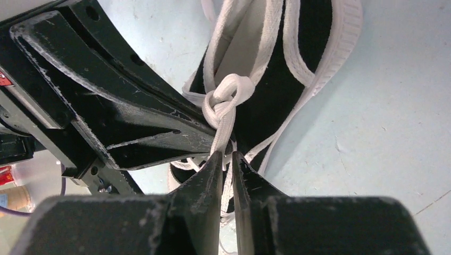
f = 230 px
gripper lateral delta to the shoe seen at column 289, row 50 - 3.1 centimeters to the right
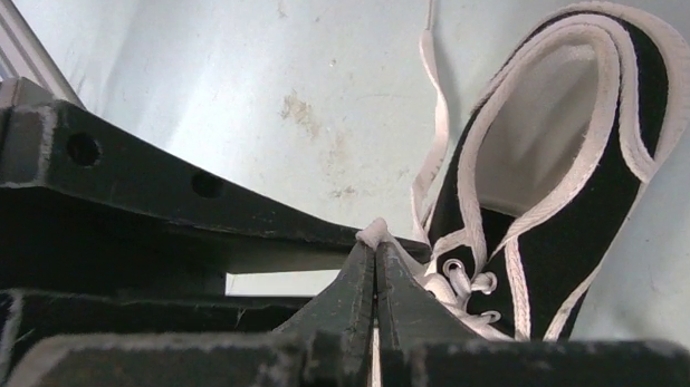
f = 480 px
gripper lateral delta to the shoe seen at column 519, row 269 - 5.5 centimeters to the right
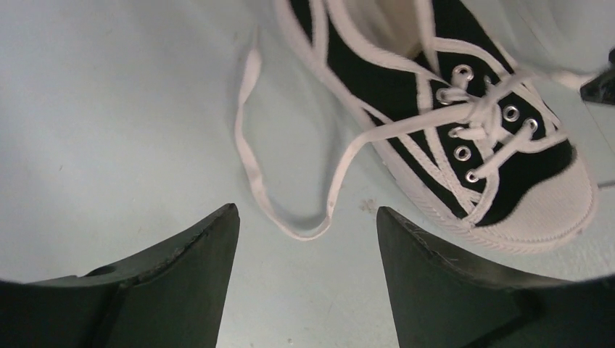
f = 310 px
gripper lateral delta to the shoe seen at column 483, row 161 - 10.2 centimeters to the right
